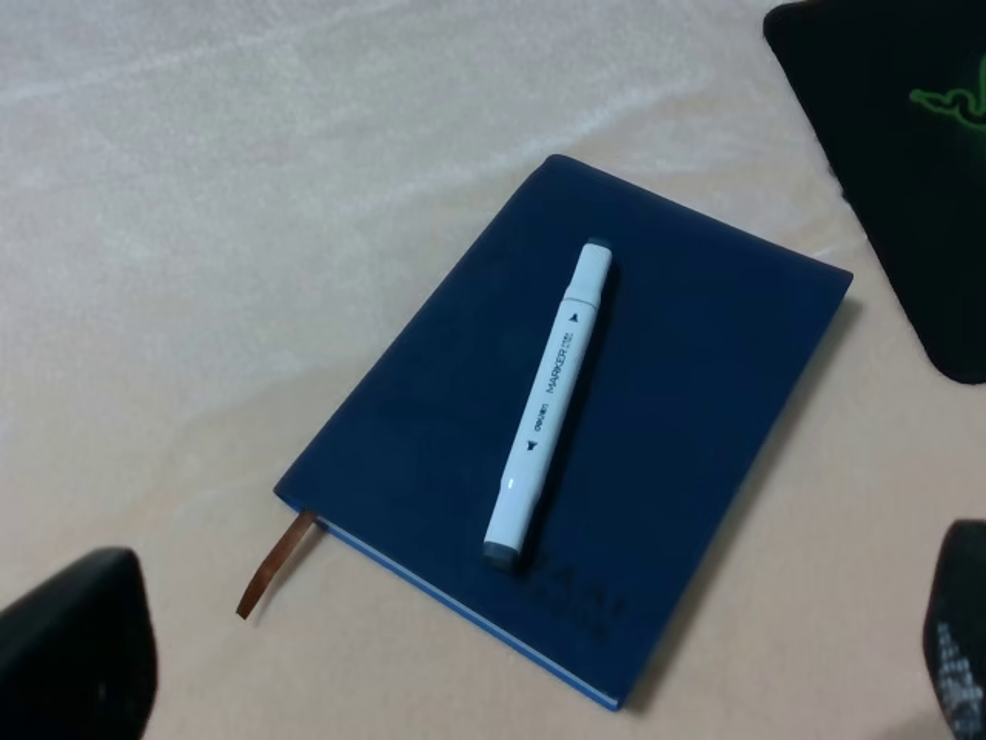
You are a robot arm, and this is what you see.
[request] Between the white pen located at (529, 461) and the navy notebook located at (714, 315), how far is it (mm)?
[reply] 110 mm
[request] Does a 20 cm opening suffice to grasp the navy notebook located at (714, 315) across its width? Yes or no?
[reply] yes
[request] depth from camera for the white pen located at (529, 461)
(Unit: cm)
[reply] 34.8 cm
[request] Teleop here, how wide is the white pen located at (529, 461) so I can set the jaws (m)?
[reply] 0.015 m
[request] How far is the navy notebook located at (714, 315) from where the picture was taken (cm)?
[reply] 39.6 cm
